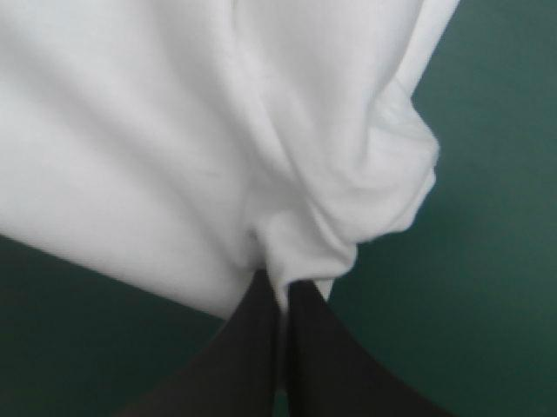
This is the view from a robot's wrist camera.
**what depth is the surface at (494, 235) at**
Roughly 156 mm.

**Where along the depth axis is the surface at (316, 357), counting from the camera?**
Roughly 77 mm.

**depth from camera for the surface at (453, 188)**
Roughly 155 mm.

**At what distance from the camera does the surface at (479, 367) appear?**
Roughly 164 mm.

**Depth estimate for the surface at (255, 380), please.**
Roughly 71 mm.

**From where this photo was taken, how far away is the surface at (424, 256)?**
Roughly 160 mm.

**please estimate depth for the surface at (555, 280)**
Roughly 156 mm.

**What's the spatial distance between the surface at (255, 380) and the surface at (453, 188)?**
Roughly 112 mm.

